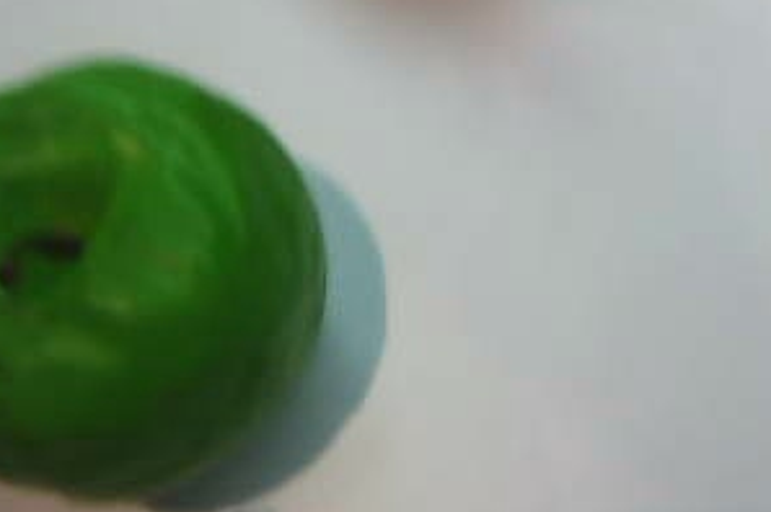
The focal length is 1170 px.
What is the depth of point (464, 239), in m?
0.250
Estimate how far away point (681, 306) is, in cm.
23.7
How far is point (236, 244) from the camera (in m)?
0.193
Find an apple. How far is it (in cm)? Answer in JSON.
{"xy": [97, 280], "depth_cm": 18.8}
